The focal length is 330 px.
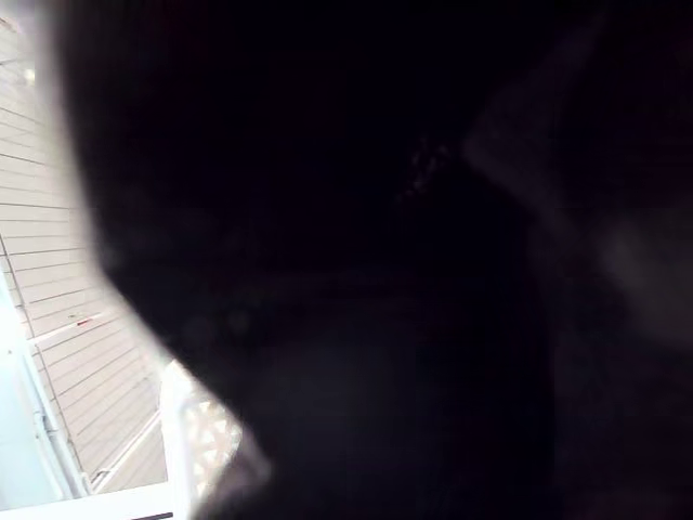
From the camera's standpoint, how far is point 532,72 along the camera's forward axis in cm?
4.6

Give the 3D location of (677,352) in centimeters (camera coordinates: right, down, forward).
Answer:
(4.3, 1.0, 4.0)

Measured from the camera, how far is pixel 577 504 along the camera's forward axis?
40 millimetres

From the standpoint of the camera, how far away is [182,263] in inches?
2.16

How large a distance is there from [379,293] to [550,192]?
31mm

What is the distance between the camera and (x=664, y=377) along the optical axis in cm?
4.0

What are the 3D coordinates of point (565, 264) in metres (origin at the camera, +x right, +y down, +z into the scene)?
(0.036, -0.001, 0.051)

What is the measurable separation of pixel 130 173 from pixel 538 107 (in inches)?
2.51

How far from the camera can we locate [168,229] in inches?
2.12

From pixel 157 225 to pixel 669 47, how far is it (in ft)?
0.243

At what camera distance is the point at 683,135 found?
6.1 cm

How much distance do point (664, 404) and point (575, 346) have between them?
0.012 meters

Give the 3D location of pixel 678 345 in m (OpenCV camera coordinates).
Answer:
(0.043, 0.009, 0.040)

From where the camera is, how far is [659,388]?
41 millimetres

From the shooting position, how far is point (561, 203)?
5.0 cm

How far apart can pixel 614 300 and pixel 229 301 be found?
2.33 inches

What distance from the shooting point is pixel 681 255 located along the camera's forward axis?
0.040 meters

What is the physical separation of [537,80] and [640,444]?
0.050m
